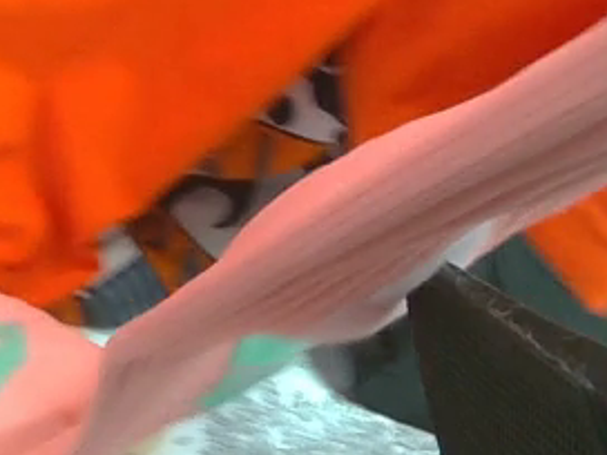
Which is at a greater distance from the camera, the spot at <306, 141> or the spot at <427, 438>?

the spot at <427, 438>

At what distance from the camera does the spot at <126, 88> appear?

10.2 inches

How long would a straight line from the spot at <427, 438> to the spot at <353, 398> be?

1.5 inches

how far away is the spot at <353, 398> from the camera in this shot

14.4 inches

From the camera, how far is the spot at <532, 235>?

8.3 inches

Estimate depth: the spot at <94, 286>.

11.9 inches

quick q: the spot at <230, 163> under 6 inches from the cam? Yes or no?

no

